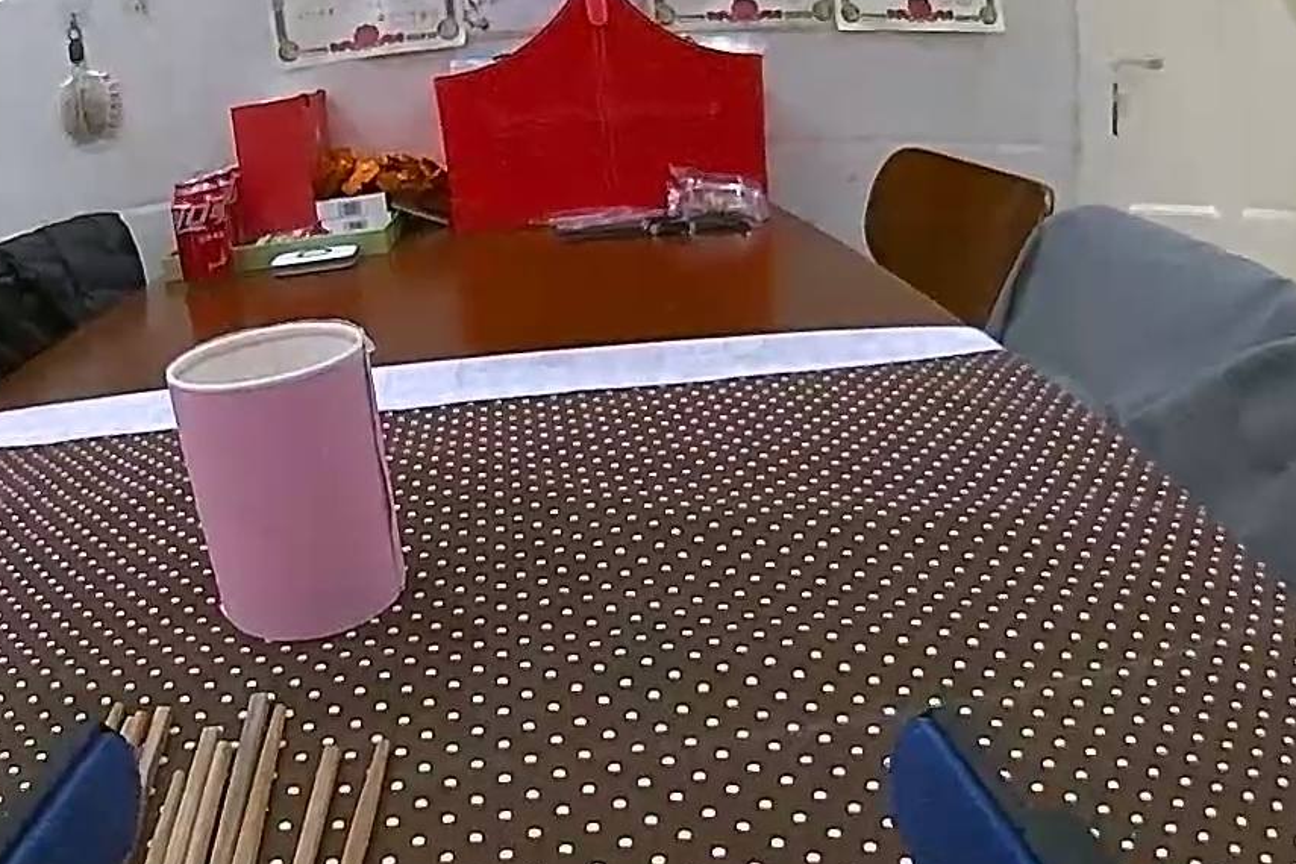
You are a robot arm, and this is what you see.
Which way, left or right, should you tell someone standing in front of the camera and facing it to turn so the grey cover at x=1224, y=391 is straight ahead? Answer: left
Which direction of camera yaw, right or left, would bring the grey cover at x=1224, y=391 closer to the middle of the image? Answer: right
